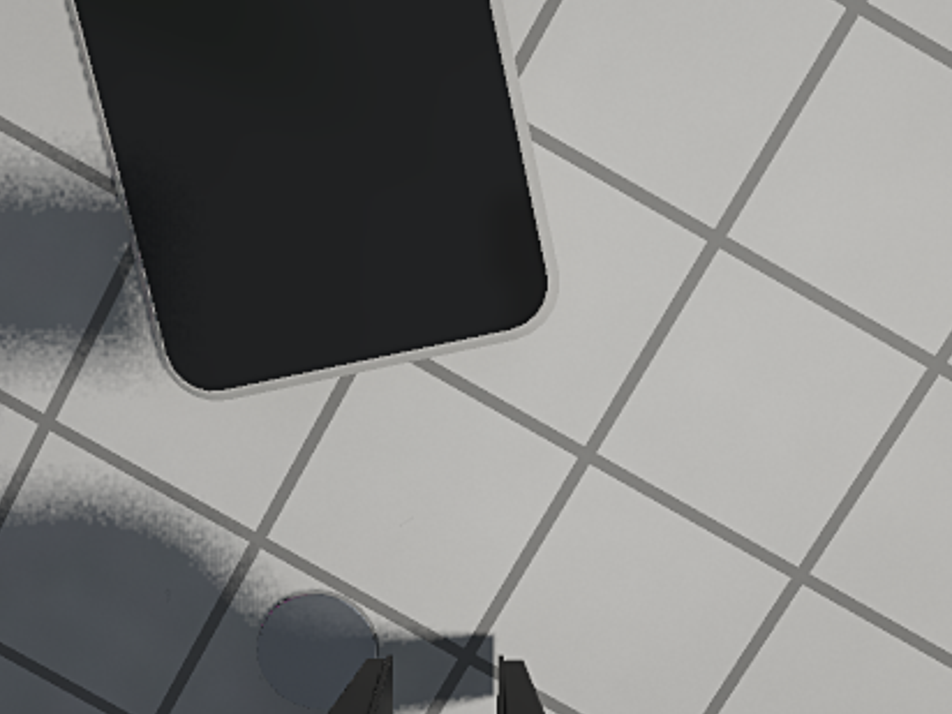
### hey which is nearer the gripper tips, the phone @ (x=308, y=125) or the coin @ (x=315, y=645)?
If you compare the phone @ (x=308, y=125) and the coin @ (x=315, y=645), the one nearest the gripper jaws is the coin.

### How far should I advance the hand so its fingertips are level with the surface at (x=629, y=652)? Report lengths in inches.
In the gripper's forward direction, the gap from the tips to the surface at (x=629, y=652) measures 0.3 inches.

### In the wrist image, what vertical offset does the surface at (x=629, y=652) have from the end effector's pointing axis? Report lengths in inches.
The up/down move of the end effector in its own frame that lines it up with the surface at (x=629, y=652) is 0.1 inches up.

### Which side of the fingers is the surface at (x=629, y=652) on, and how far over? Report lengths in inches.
In the left-right direction, the surface at (x=629, y=652) is displaced from the claw by 1.3 inches right.

